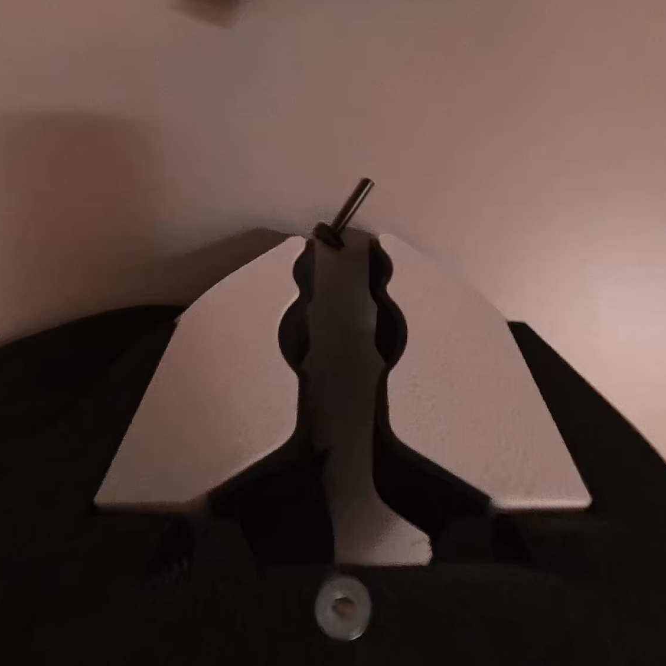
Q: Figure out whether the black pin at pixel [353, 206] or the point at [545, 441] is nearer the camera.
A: the point at [545, 441]
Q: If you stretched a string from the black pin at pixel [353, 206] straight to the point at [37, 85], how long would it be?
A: 4.4 inches
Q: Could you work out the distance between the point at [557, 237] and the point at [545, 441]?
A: 3.6 inches
